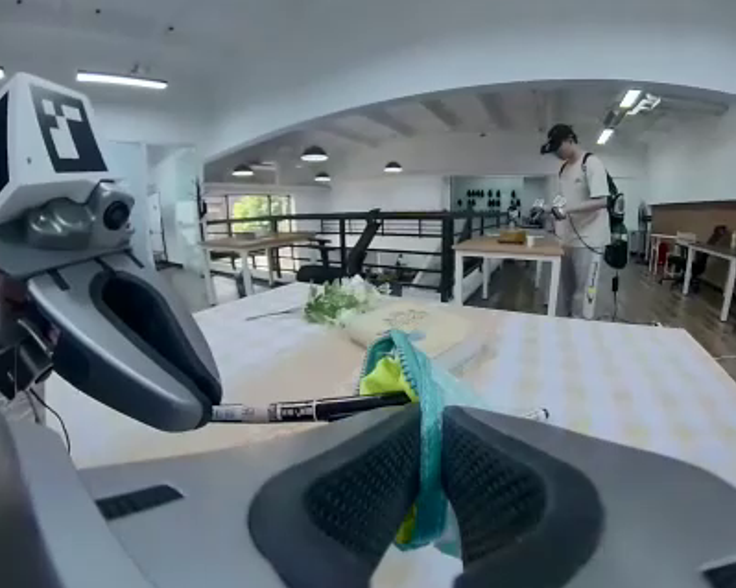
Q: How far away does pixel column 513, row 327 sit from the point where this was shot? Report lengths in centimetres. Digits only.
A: 56
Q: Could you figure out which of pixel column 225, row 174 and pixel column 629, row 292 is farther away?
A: pixel column 225, row 174
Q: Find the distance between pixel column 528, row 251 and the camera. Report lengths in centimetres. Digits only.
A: 177
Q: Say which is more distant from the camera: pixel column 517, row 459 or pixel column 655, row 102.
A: pixel column 655, row 102
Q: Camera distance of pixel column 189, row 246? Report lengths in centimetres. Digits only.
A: 530
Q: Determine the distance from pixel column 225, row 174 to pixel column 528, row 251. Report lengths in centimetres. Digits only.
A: 557
